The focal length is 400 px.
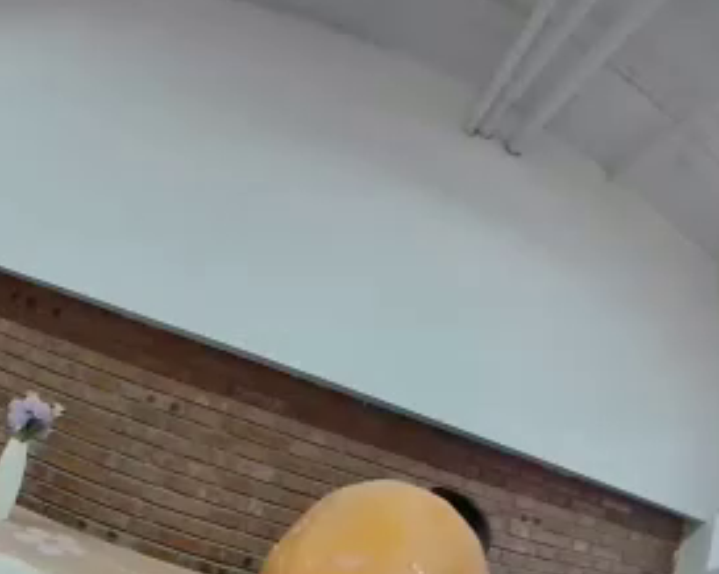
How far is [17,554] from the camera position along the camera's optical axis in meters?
0.564

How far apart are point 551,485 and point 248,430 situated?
1252 mm

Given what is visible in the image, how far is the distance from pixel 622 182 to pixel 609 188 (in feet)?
0.577

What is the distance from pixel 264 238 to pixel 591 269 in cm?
145.0

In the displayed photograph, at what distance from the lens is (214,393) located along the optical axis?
1264mm

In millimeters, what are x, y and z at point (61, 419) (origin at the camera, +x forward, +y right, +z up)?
(1105, -1001, -378)

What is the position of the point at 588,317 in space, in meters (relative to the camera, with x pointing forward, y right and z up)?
(1.646, 1.018, -0.090)

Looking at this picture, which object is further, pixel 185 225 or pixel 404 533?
pixel 185 225

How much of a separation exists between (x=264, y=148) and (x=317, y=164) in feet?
0.681

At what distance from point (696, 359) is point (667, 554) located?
1080mm

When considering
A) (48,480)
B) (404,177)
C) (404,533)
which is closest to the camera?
(404,533)

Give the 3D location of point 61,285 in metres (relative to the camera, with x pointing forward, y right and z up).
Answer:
(1.166, -0.962, 0.058)

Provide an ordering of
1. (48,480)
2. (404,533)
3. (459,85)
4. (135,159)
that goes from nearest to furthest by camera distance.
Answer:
(404,533) → (48,480) → (135,159) → (459,85)

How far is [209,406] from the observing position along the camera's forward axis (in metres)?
1.242

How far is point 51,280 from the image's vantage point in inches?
45.82

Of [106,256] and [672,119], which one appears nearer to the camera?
[106,256]

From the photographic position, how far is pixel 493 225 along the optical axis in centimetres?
169.4

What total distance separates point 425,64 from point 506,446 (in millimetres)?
1868

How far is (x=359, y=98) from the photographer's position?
70.73 inches

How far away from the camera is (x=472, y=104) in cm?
199.1

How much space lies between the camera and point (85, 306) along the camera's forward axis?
128.5 centimetres

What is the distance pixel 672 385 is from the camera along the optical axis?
165.2 cm

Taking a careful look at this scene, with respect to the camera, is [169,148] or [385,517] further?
[169,148]
